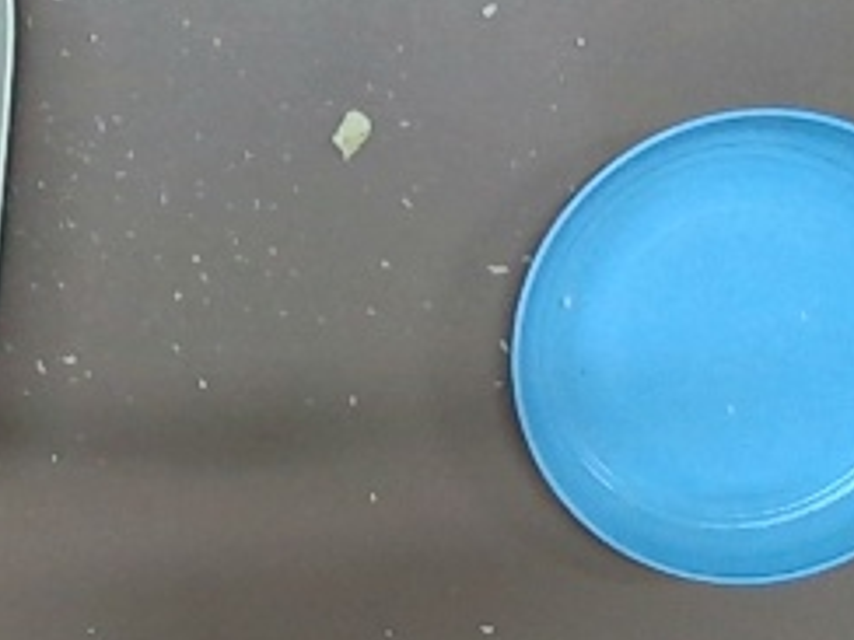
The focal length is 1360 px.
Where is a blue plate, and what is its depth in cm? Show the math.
Position in the image: (754, 347)
Endpoints: (754, 113), (754, 582)
Size in the image = 582 − 113 = 469 px
Actual size ≈ 19.7 cm
Depth = focal length × actual size ÷ size in the image = 1360 × 19.7 ÷ 469 = 57.1 cm
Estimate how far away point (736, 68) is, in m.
0.557
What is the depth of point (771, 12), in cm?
55.2
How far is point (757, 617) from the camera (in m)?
0.596
